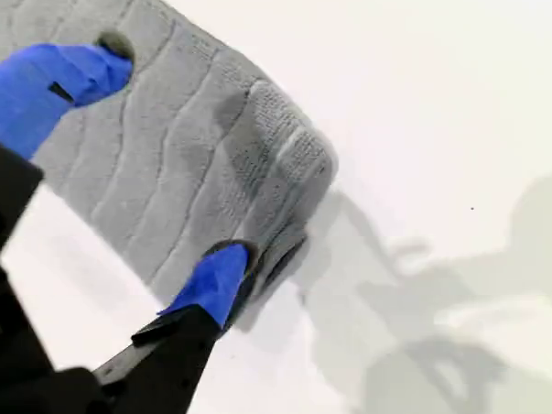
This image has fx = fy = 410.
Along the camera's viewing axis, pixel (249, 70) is 6.8 inches out.
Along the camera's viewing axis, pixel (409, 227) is 6.7 inches out.
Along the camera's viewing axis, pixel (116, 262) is 9.1 inches out.
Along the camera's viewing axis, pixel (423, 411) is 7.5 inches out.
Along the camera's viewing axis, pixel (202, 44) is 6.9 inches out.
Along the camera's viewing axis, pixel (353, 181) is 6.8 inches out.
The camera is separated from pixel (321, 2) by 6.2 inches.
